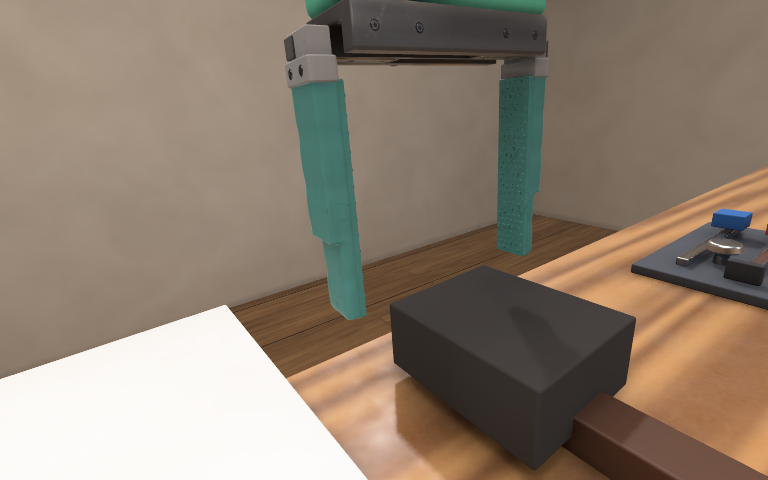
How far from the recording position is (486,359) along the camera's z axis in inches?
8.79

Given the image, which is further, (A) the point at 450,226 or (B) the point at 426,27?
(A) the point at 450,226

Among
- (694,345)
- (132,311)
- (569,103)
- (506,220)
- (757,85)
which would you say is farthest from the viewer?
(569,103)

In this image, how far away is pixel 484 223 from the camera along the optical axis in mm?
3082

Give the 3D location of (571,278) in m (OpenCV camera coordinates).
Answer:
(0.227, 0.047, 0.463)

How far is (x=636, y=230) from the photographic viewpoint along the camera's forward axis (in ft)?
1.988

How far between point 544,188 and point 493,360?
3273mm

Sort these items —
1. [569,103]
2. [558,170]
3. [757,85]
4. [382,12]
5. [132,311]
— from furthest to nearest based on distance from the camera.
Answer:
1. [558,170]
2. [569,103]
3. [757,85]
4. [132,311]
5. [382,12]

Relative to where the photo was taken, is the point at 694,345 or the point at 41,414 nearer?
the point at 41,414

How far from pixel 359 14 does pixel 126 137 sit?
187.9 cm

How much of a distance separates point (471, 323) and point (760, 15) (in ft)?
9.109

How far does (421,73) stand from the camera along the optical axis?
2416 mm

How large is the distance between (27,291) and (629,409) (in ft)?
6.904

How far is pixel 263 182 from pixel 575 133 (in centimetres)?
229.3

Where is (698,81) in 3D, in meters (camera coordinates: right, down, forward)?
(1.814, -0.914, 2.208)

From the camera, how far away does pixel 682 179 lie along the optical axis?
2384 mm

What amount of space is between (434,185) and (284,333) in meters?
1.471

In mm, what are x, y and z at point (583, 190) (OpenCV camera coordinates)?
(1523, -378, 2922)

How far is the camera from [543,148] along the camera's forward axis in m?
3.115

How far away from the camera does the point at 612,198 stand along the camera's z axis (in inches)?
108.64

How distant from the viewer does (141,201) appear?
1728 mm

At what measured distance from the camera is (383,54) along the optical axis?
19.1cm

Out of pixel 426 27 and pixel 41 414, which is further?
pixel 41 414
